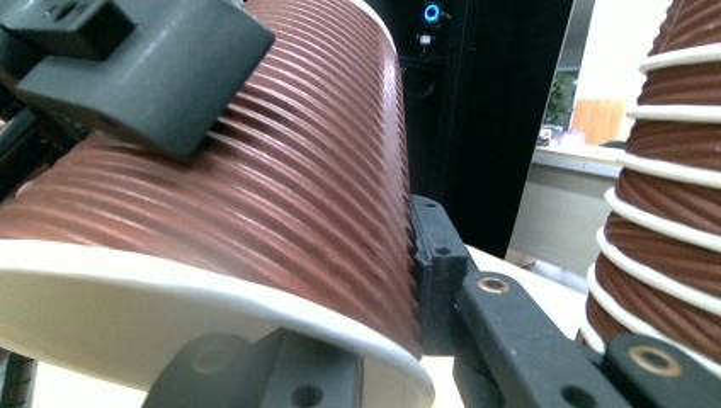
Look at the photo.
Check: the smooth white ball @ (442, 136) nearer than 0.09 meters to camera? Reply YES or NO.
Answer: I can't see the smooth white ball here.
